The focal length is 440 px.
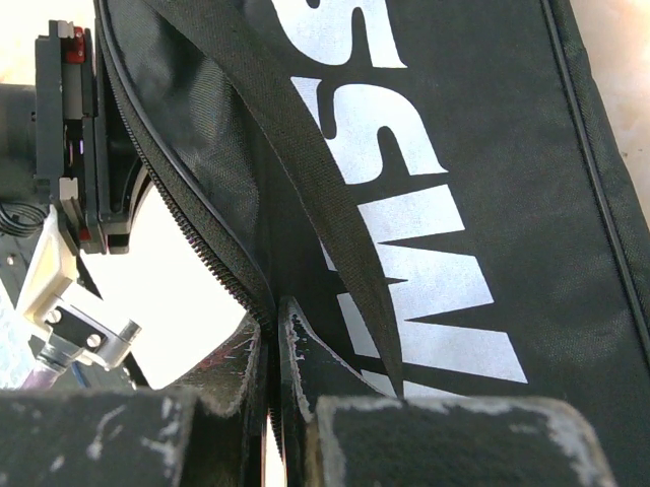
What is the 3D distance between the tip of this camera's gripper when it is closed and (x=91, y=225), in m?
0.090

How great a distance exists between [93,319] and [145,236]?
7.31 inches

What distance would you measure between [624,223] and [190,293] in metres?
0.270

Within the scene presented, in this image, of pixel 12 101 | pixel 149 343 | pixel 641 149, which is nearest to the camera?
pixel 12 101

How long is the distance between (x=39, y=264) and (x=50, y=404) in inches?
6.52

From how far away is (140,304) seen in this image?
35.5 centimetres

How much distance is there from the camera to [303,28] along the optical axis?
259 millimetres

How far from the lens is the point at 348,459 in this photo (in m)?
0.031

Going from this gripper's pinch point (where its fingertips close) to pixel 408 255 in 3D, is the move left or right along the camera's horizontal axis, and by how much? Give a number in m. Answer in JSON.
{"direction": "right", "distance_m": 0.061}

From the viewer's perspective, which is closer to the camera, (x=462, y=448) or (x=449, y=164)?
(x=462, y=448)

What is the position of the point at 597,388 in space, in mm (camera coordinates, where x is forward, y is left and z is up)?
(201, -119, -64)

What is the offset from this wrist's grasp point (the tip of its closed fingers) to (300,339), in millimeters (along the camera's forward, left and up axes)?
(-43, -10, -1)

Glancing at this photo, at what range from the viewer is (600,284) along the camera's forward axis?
0.203 metres

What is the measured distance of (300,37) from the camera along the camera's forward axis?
0.260 metres

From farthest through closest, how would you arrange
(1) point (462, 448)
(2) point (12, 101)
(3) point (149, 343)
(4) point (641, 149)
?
(3) point (149, 343) > (4) point (641, 149) > (2) point (12, 101) > (1) point (462, 448)

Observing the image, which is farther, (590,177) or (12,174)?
(590,177)

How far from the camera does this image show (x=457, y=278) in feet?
0.751

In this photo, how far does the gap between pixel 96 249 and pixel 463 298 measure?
0.178 meters

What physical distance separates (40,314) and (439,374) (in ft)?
0.621

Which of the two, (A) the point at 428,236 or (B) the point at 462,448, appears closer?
(B) the point at 462,448

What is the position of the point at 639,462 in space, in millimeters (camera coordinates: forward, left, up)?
(196, -133, -93)

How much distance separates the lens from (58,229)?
172 mm

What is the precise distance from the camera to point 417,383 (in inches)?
9.31

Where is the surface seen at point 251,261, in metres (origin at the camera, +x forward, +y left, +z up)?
(0.119, 0.020, -0.005)

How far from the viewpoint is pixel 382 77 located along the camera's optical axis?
24.2 centimetres

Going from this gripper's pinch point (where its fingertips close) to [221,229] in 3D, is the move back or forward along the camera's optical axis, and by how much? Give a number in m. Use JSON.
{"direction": "back", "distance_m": 0.032}

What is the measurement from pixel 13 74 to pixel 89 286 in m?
0.239
